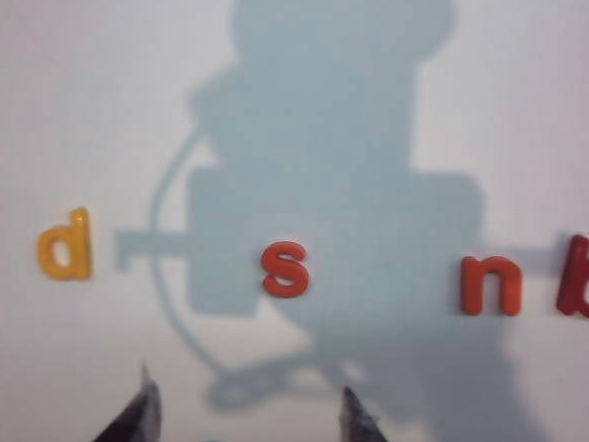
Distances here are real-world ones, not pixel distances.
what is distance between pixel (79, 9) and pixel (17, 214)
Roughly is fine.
94 millimeters

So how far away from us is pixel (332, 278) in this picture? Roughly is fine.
198 millimeters

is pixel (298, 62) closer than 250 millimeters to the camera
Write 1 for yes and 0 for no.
1

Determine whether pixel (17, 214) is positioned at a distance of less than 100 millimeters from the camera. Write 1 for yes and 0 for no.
0

